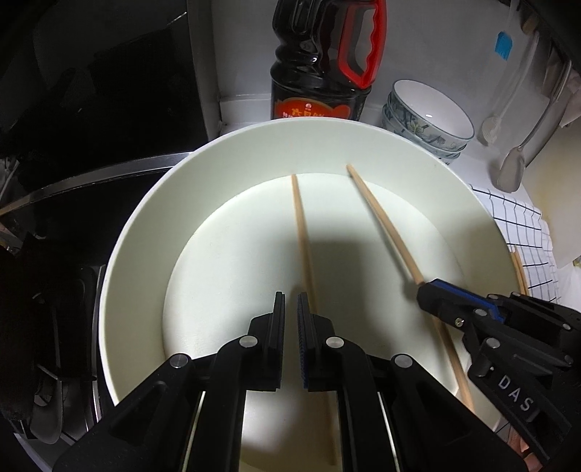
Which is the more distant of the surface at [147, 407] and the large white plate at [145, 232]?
The large white plate at [145, 232].
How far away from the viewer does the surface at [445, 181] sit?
15.8 cm.
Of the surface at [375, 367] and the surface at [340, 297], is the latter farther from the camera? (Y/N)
Y.
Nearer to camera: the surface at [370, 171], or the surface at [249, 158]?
The surface at [249, 158].
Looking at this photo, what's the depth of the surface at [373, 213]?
18.9 cm.
